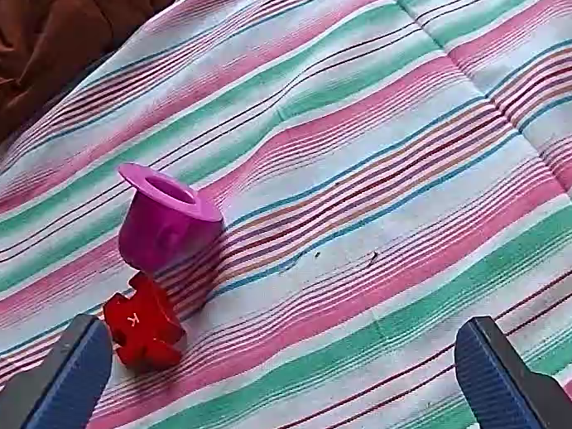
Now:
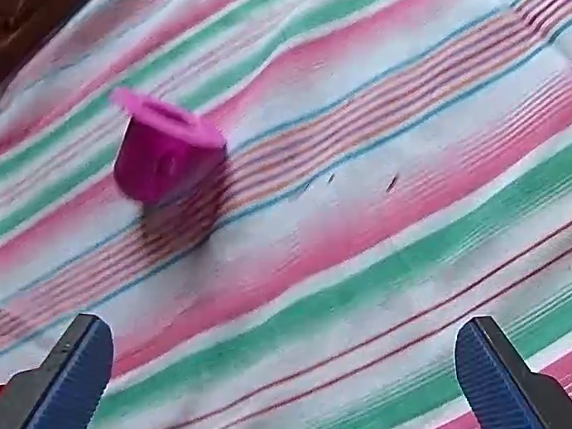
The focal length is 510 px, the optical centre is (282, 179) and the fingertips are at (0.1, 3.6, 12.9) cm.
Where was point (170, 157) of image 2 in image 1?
[172, 228]
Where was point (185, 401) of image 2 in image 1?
out of view
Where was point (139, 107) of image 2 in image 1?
[141, 179]
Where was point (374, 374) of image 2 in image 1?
out of view
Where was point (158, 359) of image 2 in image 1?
[155, 412]
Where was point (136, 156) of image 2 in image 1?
[139, 226]
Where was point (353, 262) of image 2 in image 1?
[336, 330]
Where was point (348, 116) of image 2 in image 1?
[334, 197]
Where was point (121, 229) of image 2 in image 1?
[121, 293]
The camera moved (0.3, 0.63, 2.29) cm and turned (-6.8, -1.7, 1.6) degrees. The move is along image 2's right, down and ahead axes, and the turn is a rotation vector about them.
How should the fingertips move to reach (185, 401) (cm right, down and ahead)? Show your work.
Match in image 1: out of view, so can't triangulate
Depth ≈ 18.4 cm
Right of the camera ≈ -3.8 cm
Down from the camera ≈ 8.7 cm
From the fingertips = (right, down, depth) - fingertips = (-3.8, 8.7, 18.4) - (0.1, 3.6, 12.9) = (-3.9, 5.1, 5.5) cm
Between the fingers? no
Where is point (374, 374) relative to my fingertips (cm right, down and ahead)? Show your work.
Match in image 1: out of view, so can't triangulate
Depth ≈ 16.1 cm
Right of the camera ≈ 3.1 cm
Down from the camera ≈ 6.6 cm
From the fingertips = (right, down, depth) - fingertips = (3.1, 6.6, 16.1) - (0.1, 3.6, 12.9) = (3.0, 3.0, 3.2) cm
Between the fingers? no
